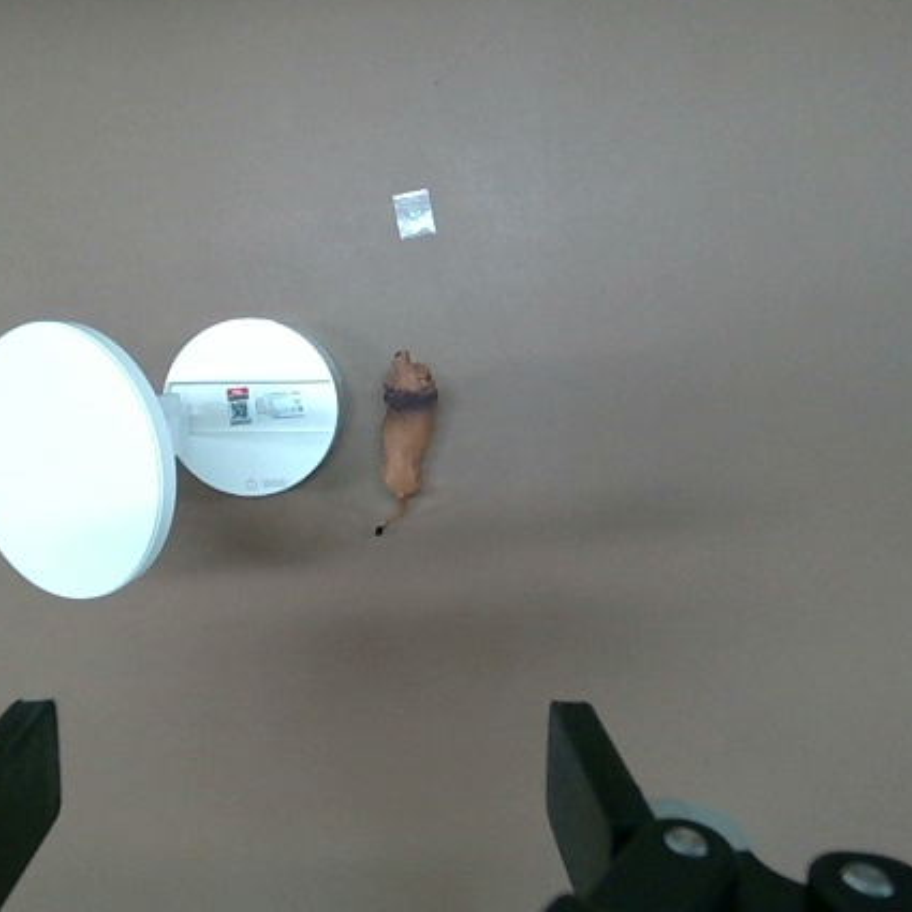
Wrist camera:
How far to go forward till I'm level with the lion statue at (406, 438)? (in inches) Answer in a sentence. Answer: The forward offset of the lion statue at (406, 438) from the gripper's fingertips along the approach axis is 13.9 in.
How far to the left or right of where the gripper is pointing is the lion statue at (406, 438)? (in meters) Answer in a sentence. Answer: The lateral move that lines the hand up with the lion statue at (406, 438) is 0.039 m right.
